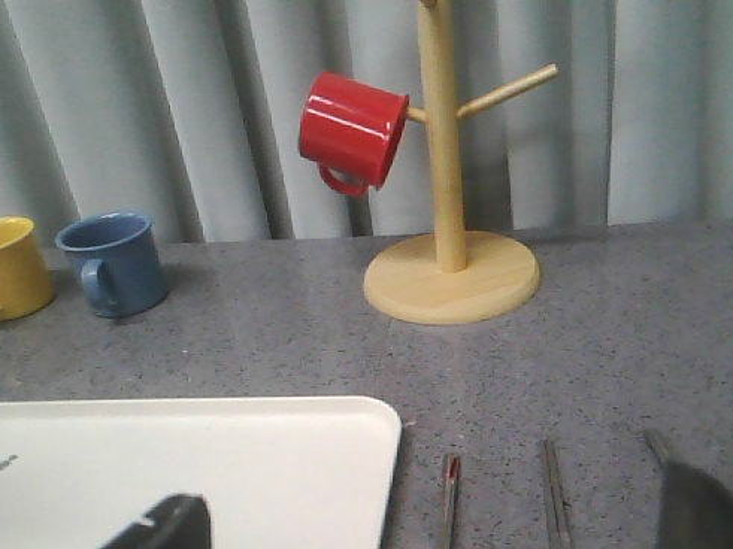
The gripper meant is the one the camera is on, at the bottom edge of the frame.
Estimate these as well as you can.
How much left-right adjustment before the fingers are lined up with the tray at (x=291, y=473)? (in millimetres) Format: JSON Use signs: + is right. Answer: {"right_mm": -83}
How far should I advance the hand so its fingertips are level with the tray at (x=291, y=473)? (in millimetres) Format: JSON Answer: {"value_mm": 279}
